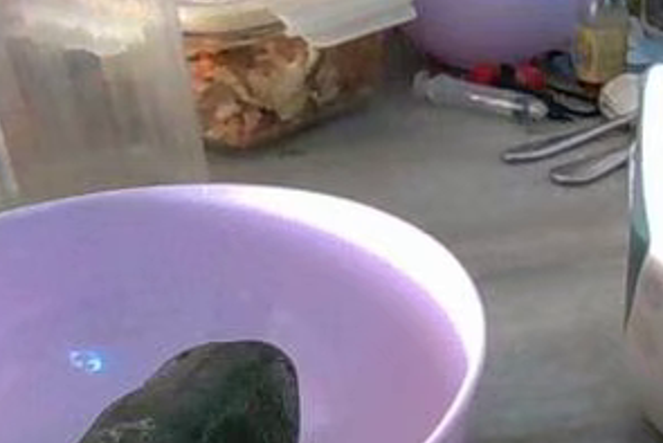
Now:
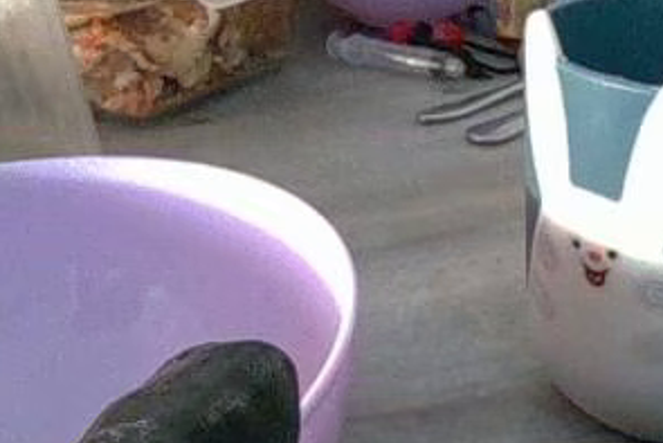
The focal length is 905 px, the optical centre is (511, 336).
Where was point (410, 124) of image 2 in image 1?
[494, 163]
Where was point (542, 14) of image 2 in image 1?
[662, 67]
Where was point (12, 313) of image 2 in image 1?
[145, 327]
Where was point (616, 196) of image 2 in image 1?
out of view
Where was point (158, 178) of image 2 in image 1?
[286, 207]
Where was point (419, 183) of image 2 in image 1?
[506, 219]
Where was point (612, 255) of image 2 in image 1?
out of view
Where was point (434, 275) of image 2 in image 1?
[525, 309]
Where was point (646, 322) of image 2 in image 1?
out of view
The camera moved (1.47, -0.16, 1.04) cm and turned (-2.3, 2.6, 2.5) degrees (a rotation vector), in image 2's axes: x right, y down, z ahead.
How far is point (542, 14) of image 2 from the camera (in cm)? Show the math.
In image 1: (662, 67)
Lens distortion: small
With the camera's turn undone = (662, 67) rotated by (2.3, -2.6, -2.5) degrees = (609, 23)
Parallax in x = 609 - 542 = 67 px
Pixels from centre = 609 - 511 = 98 px
Depth = (focal length * move right - pixels from centre * move ahead) / parallax = (905 * 1.47 - 98 * 1.04) / 67 = (1330.35 - 101.92) / 67 = 1228.43 / 67 = 18.3 cm
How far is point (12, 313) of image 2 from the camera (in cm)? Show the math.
In image 1: (145, 327)
Lens distortion: small
With the camera's turn undone = (145, 327) rotated by (2.3, -2.6, -2.5) degrees = (95, 307)
Parallax in x = 95 - 12 = 83 px
Pixels from centre = 95 - 511 = -416 px
Depth = (focal length * move right - pixels from centre * move ahead) / parallax = (905 * 1.47 - (-416) * 1.04) / 83 = (1330.35 - (-432.64)) / 83 = 1762.99 / 83 = 21.2 cm
